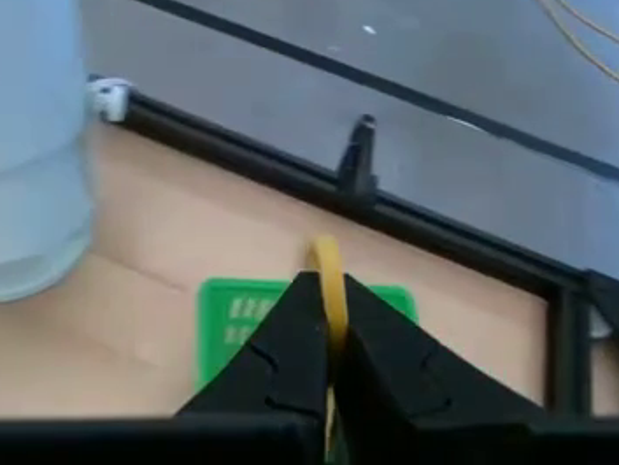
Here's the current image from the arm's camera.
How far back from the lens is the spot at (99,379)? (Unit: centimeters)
Its depth is about 29.9 cm.
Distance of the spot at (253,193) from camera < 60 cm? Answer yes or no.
yes
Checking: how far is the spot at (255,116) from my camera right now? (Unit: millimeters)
The depth is 1661 mm.
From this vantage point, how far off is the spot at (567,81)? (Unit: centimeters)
I'd estimate 212.1 cm.
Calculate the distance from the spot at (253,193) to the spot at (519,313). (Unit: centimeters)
approx 19.7 cm
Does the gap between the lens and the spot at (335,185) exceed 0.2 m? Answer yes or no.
yes
